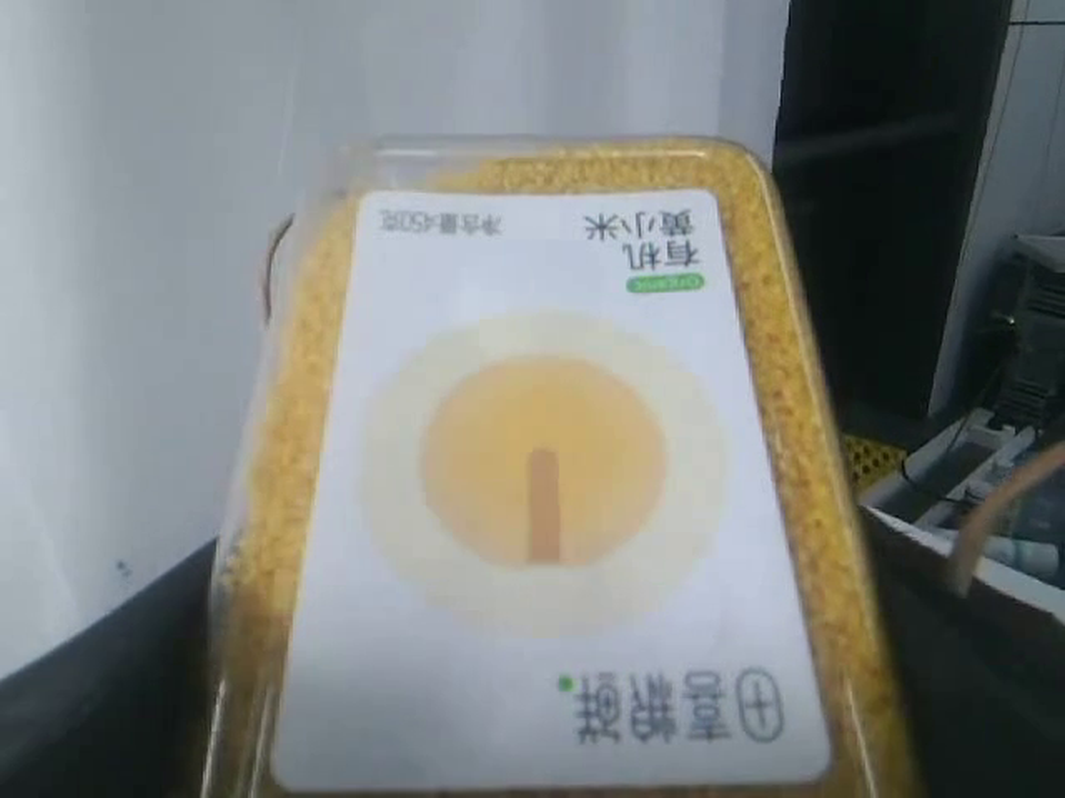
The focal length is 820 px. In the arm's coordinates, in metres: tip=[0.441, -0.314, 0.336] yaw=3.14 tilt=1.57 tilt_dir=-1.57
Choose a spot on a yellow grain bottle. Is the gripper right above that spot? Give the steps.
Yellow grain bottle: at (549, 482)
Spot straight below the gripper: (541, 580)
Error right in the picture ≈ 0.000 m
Error up in the picture ≈ -0.019 m, ignoring height (the point only appears above the landing spot because of the viewpoint)
Picture right, in the arm's axes = (cos(yaw), sin(yaw)) = (cos(3.14), sin(3.14)) = (-1.000, 0.002)
Picture up, in the arm's axes = (-sin(yaw), cos(yaw)) = (-0.002, -1.000)
Move = error right × picture right + error up × picture up = 0.000 × (-1.000, 0.002) + (-0.019) × (-0.002, -1.000) = (0.000, 0.019) m
Goal = tip + move = (0.441, -0.314) + (0.000, 0.019) = (0.441, -0.295) m
Distance to move = √(0.000² + 0.019²) = 0.019 m
Lined up (within 0.02 m)? 0.019 < 0.02, so yes
